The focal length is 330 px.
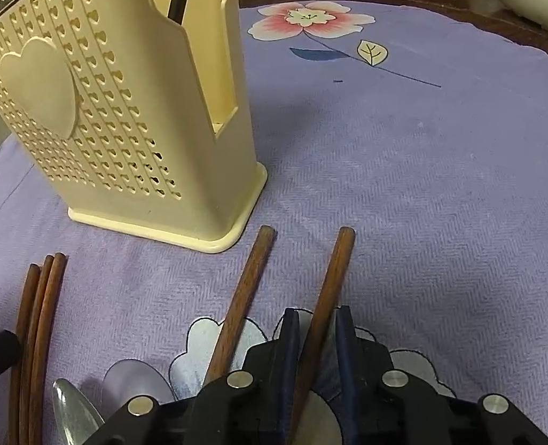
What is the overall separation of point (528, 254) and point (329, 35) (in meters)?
0.300

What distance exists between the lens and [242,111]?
0.475 ft

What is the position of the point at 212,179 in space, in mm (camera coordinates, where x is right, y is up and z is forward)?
(-25, 18, 133)

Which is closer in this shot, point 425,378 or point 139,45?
point 139,45

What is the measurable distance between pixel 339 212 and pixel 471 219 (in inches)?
2.65

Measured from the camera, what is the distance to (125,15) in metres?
0.069

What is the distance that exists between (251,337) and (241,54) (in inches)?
4.69

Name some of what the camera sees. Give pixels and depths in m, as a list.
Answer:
- cream holder [122, 99]: 0.094 m

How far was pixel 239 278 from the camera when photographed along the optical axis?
14.7 cm

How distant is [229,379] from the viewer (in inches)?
2.98

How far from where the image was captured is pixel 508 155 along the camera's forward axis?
163 mm

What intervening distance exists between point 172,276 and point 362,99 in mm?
176

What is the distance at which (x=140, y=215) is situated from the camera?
0.522ft

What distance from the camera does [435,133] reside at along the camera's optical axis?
186 mm

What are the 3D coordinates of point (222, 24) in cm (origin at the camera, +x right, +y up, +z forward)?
(-2.2, 7.6, 11.0)

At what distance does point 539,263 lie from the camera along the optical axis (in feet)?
0.383

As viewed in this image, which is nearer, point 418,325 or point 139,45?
point 139,45

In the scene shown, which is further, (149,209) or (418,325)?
(149,209)
